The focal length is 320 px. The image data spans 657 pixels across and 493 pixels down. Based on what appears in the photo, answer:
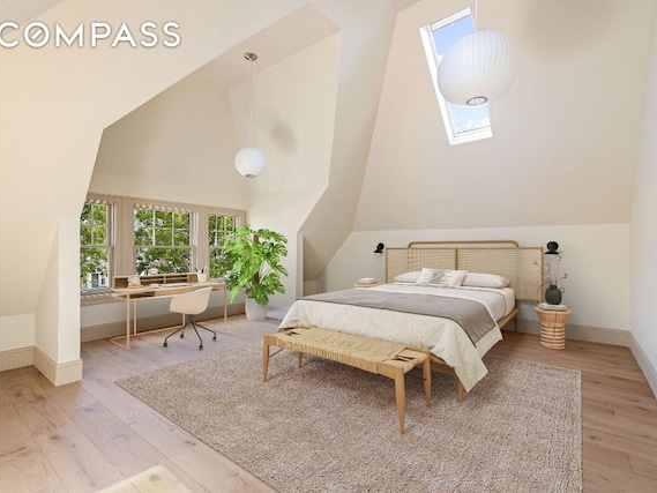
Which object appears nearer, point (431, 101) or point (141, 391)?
point (141, 391)

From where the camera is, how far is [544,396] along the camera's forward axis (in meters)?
2.53

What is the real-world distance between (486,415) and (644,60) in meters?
3.51

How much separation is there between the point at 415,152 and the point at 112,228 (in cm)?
438

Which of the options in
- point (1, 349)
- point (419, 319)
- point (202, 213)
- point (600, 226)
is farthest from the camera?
point (202, 213)

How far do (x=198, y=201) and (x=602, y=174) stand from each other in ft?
18.4

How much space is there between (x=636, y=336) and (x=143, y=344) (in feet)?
18.7

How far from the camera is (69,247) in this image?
9.85 ft

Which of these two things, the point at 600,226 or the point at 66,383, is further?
the point at 600,226

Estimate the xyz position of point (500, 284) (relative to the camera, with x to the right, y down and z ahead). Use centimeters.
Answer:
(227, 50, 416)

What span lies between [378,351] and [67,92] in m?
2.80

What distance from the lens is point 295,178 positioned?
521 centimetres

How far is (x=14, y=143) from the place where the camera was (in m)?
2.35

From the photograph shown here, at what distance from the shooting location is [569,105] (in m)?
3.39

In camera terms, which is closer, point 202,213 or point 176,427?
point 176,427

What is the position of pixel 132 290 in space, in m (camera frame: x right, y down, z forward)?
(-2.39, 0.54, 4.10)

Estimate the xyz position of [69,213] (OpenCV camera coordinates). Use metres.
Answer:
(-2.27, -0.29, 2.98)

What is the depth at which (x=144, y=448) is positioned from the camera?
203cm

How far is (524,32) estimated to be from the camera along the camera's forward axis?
3.19m

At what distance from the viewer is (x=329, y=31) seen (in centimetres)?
350

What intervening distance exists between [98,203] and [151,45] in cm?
307

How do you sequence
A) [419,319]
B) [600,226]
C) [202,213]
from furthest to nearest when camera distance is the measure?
[202,213] → [600,226] → [419,319]

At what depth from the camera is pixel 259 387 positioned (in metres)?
2.83
